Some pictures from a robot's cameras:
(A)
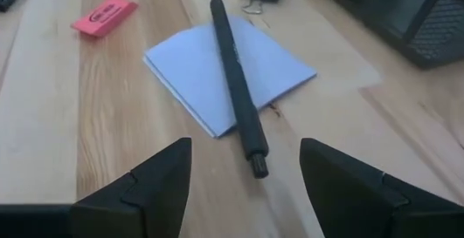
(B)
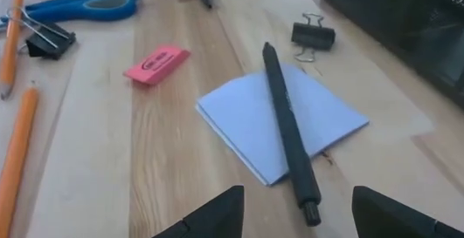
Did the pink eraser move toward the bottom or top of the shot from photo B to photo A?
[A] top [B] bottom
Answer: A
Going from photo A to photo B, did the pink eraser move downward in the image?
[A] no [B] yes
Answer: B
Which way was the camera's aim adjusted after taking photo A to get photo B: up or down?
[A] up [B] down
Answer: A
